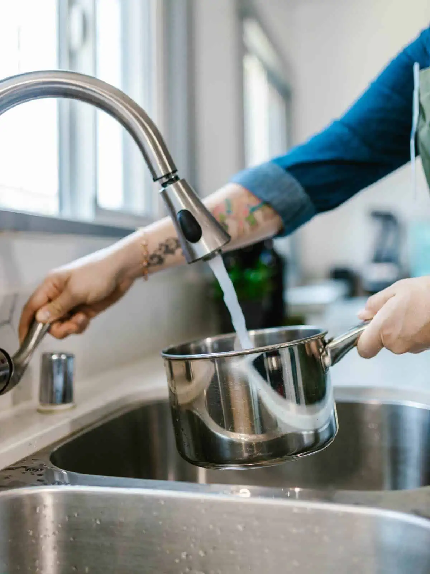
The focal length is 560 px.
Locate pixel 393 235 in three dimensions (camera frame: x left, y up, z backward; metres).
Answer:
(-0.97, 0.28, -3.03)

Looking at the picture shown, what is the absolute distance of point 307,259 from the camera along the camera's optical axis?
10.8 ft

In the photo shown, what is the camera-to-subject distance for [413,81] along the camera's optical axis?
91 cm

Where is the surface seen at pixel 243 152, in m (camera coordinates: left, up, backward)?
(-0.10, 0.49, -2.04)

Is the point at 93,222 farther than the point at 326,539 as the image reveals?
Yes

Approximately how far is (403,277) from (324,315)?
135 centimetres

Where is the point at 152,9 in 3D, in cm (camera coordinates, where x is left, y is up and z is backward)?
(15, 66, -134)

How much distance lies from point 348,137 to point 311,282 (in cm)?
231

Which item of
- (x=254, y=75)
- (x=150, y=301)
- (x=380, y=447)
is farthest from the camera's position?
(x=254, y=75)

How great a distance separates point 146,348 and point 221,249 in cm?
65

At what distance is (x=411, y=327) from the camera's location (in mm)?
565

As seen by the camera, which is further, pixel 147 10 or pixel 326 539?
pixel 147 10

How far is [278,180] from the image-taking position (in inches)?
34.6

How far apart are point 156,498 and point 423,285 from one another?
33 cm

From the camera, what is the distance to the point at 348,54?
3.14 m

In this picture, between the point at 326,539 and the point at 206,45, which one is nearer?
the point at 326,539

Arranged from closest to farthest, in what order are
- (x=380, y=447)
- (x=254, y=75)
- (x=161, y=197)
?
1. (x=161, y=197)
2. (x=380, y=447)
3. (x=254, y=75)

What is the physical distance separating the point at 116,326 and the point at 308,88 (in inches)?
103

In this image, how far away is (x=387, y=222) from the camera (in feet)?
9.87

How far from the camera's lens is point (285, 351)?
1.63 feet

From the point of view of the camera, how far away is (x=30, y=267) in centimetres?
78

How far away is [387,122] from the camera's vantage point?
92 cm

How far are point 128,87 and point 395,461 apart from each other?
1014mm
